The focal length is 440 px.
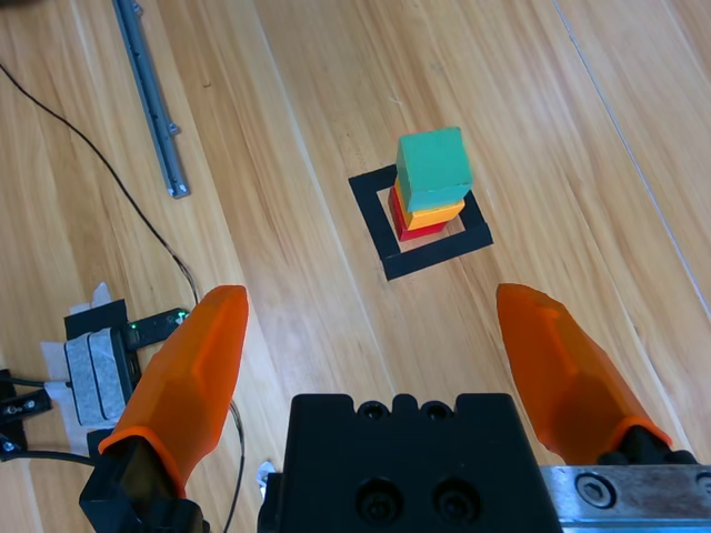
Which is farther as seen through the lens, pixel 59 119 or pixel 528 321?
pixel 59 119

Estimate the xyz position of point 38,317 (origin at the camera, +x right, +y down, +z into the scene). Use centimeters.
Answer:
(-28.6, 3.7, 38.9)

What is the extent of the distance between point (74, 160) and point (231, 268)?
187 millimetres

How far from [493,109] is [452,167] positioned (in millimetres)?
174

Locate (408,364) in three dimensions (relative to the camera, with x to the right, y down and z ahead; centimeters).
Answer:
(4.6, 7.7, 37.9)

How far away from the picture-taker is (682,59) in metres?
0.420

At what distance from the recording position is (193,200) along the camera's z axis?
40.4cm

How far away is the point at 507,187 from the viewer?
0.403 metres

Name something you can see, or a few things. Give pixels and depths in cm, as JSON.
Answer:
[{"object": "green light", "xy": [133, 325], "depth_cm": 37.4}]

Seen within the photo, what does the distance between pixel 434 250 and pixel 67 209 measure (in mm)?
344

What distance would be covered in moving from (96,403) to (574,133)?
0.490 m

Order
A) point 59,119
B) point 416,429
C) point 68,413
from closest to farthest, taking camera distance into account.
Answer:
point 416,429
point 68,413
point 59,119

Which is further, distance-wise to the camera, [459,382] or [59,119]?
[59,119]

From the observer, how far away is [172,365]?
3.95 inches

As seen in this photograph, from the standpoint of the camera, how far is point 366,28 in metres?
0.429

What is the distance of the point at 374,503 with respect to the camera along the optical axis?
0.223 ft

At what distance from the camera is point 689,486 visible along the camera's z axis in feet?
0.243

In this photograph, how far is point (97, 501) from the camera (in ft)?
0.236
